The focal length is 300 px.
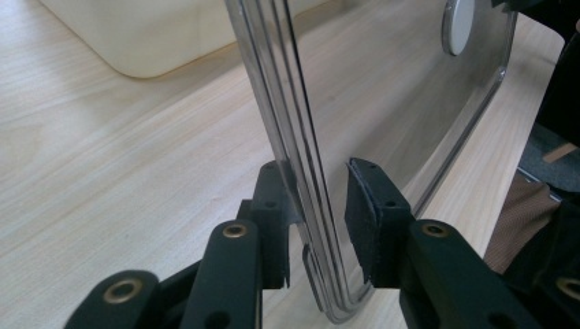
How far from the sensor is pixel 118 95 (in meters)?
0.200

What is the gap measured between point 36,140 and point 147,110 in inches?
2.46

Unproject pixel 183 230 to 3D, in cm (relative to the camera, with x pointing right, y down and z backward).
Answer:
(-5.6, 3.6, -15.9)

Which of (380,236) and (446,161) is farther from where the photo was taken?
(446,161)

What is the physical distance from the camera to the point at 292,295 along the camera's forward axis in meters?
0.153

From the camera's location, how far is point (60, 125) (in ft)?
0.588

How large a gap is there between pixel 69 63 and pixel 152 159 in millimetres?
103

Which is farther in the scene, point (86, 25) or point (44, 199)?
point (86, 25)

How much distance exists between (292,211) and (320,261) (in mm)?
24

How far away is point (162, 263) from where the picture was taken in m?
0.148

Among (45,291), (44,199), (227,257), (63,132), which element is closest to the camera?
(227,257)

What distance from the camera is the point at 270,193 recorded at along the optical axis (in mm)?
83

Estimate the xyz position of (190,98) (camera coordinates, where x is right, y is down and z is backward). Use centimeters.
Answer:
(-7.0, -4.7, -21.2)

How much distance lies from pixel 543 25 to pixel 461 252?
54.8cm

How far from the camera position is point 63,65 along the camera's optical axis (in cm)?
20.5

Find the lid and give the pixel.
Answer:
(382,82)

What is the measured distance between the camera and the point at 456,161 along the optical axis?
0.765 feet

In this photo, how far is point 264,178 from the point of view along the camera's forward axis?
0.299ft
